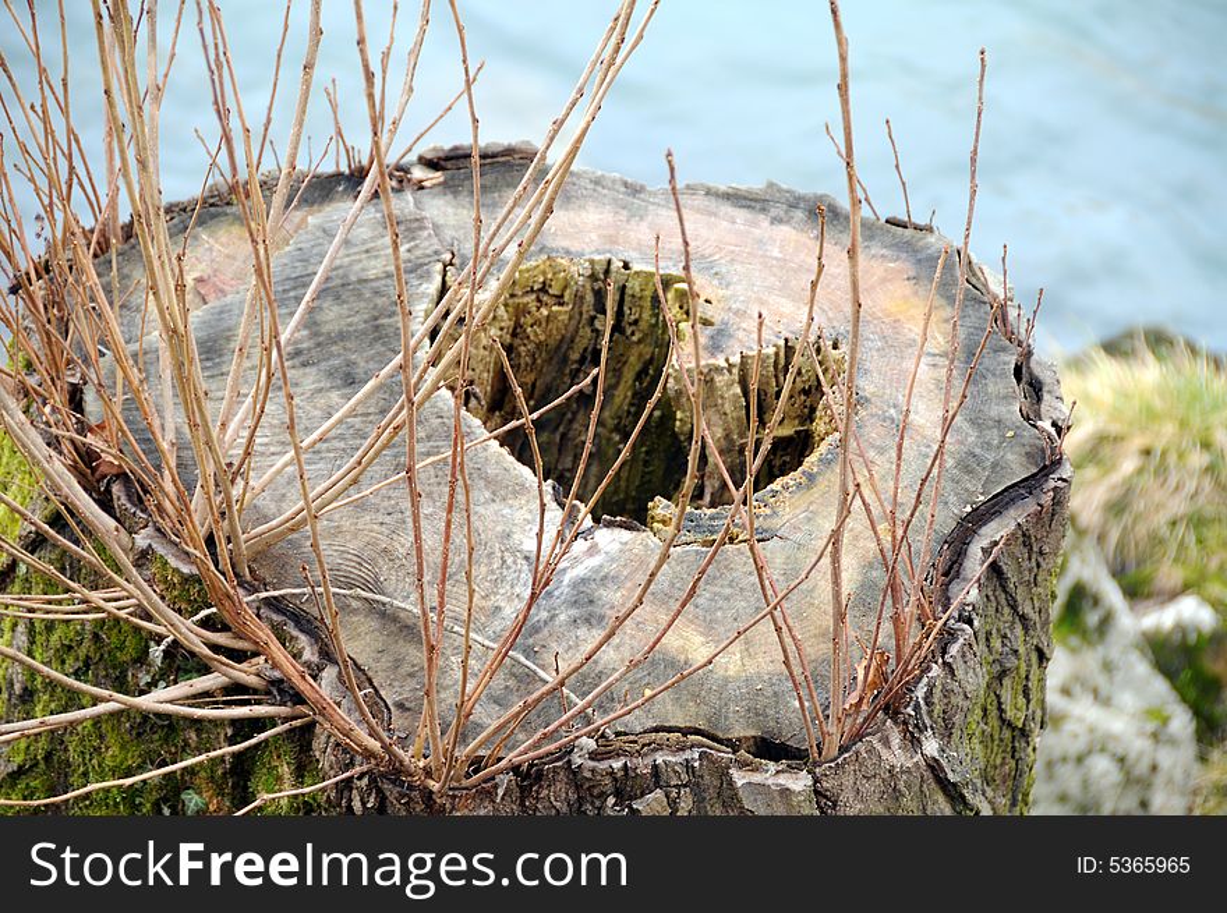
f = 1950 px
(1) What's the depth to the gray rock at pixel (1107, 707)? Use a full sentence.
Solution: The distance between the lens and the gray rock at pixel (1107, 707) is 164.2 cm.
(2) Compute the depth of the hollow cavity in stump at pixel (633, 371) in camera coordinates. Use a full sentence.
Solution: The hollow cavity in stump at pixel (633, 371) sits 143.6 cm from the camera.
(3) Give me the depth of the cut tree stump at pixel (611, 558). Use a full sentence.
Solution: The cut tree stump at pixel (611, 558) appears at a camera distance of 113.6 cm.
